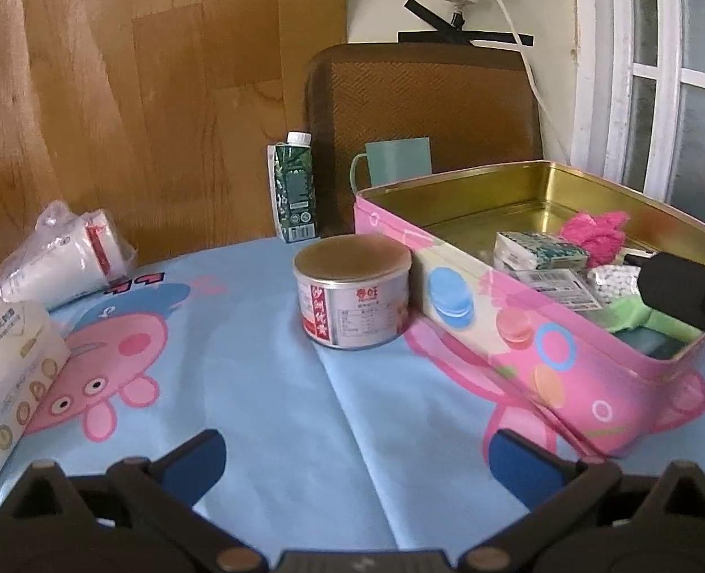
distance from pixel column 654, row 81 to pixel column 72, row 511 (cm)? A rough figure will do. ~77 centimeters
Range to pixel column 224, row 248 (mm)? ~488 millimeters
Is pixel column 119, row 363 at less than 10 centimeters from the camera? No
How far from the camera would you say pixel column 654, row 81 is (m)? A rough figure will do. ~0.48 meters
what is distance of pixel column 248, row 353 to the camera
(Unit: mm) ~299 millimeters
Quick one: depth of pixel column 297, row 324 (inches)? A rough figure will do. ~13 inches
